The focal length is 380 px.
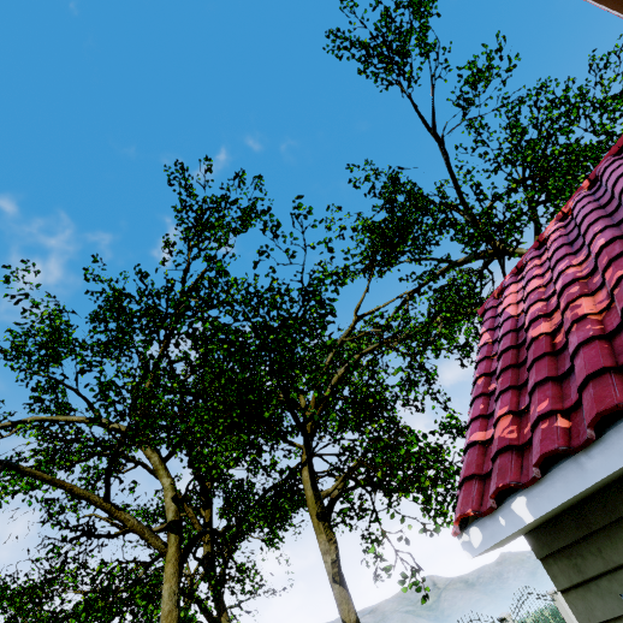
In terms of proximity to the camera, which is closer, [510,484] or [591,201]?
[510,484]

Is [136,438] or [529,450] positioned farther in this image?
[136,438]

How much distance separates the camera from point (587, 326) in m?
3.46

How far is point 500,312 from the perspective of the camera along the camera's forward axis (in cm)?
605

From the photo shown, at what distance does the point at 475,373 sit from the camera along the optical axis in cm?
557

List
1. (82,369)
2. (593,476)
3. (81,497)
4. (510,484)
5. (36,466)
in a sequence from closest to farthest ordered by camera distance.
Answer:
1. (593,476)
2. (510,484)
3. (82,369)
4. (81,497)
5. (36,466)

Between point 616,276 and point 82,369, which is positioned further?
point 82,369

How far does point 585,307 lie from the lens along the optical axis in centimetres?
371

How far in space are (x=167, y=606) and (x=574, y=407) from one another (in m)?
12.0

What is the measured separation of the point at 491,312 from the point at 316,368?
13330mm

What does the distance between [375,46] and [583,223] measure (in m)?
25.1

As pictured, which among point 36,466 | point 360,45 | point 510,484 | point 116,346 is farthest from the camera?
point 360,45

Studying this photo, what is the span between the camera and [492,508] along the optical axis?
11.2 ft

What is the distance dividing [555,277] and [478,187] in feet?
47.3

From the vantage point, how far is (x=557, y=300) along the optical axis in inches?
175

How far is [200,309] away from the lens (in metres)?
16.1

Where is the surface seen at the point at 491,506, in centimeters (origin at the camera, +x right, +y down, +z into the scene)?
(156, 169, 341)

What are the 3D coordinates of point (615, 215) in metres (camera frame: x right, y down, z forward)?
(3.48, -1.11, 4.42)

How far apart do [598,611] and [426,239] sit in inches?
528

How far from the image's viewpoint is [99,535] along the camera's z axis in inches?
475

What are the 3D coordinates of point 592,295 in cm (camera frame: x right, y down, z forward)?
(281, -17, 388)

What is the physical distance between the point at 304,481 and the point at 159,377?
20.3 feet

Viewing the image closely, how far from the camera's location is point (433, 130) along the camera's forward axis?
81.4 ft
